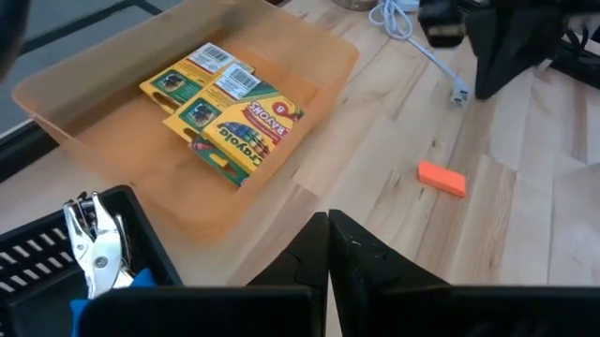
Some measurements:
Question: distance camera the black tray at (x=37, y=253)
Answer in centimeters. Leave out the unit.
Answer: 19.4

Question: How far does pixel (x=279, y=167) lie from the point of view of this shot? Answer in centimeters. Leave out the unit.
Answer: 29.3

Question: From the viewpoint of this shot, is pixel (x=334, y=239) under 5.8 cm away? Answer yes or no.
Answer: No

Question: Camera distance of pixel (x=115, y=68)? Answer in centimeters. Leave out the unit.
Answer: 28.7

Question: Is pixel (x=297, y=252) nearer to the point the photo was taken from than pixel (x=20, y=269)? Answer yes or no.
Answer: Yes

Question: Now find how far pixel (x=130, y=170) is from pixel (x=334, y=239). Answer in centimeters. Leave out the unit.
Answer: 25.0

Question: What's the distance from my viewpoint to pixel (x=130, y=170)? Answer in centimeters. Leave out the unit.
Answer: 27.4

